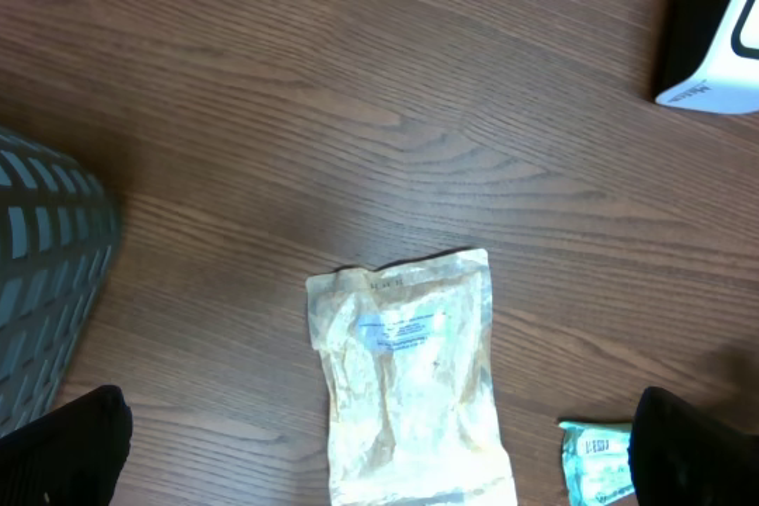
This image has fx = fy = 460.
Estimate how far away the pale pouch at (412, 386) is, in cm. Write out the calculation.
Physical span ≈ 13.6 cm
Opposite edges: (330, 396), (491, 377)
Span in pixels = √((491 − 330)² + (396 − 377)²) = 162 px
Distance = focal length × physical span / span in pixels = 460 × 13.6 / 162 = 38.6 cm
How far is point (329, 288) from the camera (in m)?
0.378
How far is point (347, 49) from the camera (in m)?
0.356
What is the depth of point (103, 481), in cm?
8.7
